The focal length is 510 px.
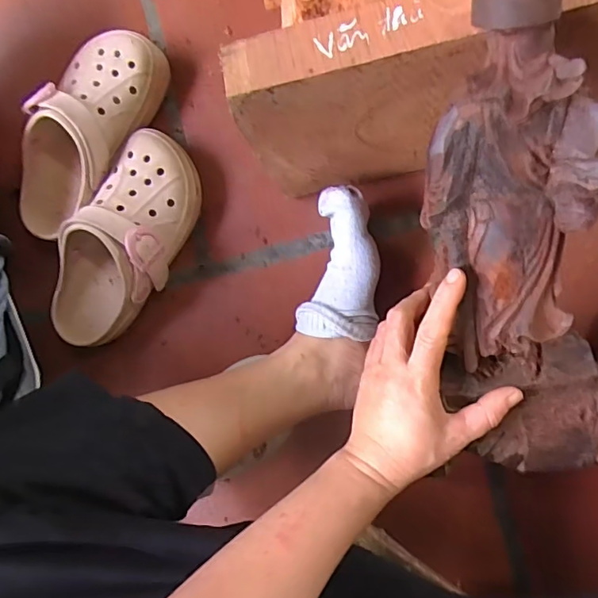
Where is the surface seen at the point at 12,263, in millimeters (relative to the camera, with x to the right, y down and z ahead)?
(-338, -42, 603)

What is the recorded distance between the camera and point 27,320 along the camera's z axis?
0.611 meters

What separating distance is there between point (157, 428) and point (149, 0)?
48.9cm

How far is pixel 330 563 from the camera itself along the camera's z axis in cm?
33.5

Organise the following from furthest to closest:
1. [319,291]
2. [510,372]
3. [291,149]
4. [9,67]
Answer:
1. [9,67]
2. [319,291]
3. [291,149]
4. [510,372]

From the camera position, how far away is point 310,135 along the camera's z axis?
41.2cm

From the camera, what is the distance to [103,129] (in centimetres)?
53.9

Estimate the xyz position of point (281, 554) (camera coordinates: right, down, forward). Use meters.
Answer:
(-0.011, 0.161, 0.323)

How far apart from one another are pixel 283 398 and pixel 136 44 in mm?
400

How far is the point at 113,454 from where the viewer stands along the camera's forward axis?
0.385 m

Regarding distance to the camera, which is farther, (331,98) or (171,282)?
(171,282)

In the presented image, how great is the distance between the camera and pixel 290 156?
0.446 meters

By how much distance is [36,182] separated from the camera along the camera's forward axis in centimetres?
58.0

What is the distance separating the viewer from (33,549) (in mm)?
321

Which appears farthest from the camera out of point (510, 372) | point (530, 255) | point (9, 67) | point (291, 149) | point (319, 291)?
point (9, 67)

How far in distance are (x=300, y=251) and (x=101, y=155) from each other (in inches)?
9.20

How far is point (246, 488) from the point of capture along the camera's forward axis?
59.6 centimetres

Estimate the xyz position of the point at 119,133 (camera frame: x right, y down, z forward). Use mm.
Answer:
(-193, -178, 550)

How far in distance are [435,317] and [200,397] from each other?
22.2cm

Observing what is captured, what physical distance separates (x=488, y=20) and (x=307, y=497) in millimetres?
312

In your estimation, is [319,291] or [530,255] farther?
[319,291]

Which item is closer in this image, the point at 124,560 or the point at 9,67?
the point at 124,560

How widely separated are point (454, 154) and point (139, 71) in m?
0.386
